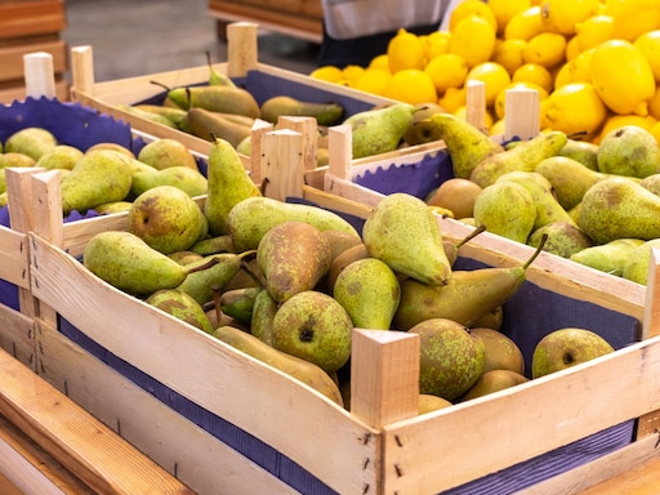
- the yellow lemon at (621, 77) tip-to-tip length: 0.1 meters
- the yellow lemon at (621, 77) observed depth: 1.8 meters
- depth to the pear at (459, 295): 1.3 meters
- real distance the yellow lemon at (621, 77) to the pear at (459, 295): 0.6 meters
